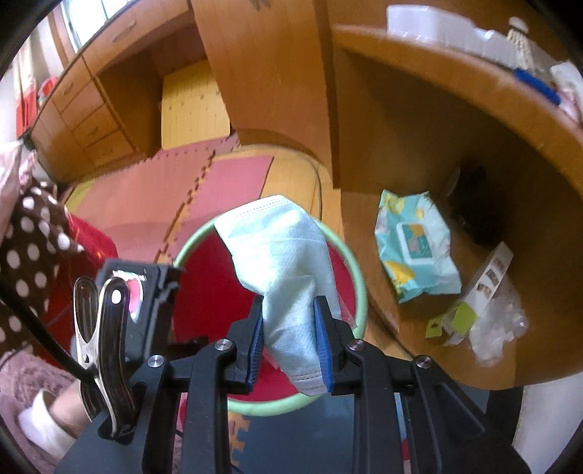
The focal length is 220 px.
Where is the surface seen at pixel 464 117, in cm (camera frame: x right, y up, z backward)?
(28.4, 21.0, -24.1)

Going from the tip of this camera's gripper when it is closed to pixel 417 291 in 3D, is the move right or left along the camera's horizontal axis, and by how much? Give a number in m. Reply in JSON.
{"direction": "right", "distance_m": 0.185}

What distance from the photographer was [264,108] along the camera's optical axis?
622mm

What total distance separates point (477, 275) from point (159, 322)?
46.2 cm

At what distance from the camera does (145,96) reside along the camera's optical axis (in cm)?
83.1

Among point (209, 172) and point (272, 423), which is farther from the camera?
point (209, 172)

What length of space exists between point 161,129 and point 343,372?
4.422 feet

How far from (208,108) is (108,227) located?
2.401 ft

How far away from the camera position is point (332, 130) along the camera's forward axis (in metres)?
0.358

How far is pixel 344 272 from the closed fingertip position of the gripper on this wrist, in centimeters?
13.9

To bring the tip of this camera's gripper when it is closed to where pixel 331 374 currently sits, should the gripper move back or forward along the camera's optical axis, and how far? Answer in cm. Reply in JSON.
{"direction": "back", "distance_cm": 6.1}

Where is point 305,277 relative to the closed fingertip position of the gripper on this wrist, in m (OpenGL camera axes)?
(0.006, 0.019, 0.006)

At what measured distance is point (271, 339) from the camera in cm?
11.0

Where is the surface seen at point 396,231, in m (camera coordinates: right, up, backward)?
(0.190, 0.025, -0.379)

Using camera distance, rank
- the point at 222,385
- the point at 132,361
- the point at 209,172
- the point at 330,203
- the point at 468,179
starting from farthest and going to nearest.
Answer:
the point at 209,172 → the point at 330,203 → the point at 468,179 → the point at 132,361 → the point at 222,385

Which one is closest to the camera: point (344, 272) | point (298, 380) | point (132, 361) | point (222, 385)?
point (222, 385)

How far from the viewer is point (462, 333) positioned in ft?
0.759

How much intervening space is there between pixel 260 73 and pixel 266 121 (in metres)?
0.193

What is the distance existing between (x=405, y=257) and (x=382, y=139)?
0.207m

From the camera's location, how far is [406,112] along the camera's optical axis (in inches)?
11.03

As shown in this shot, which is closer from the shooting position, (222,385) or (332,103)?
(222,385)

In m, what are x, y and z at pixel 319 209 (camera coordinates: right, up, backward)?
(0.076, 0.100, -0.615)

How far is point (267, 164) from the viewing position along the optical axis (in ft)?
2.479

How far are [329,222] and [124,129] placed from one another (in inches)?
43.36

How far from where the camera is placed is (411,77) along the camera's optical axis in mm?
225

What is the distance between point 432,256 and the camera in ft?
1.096
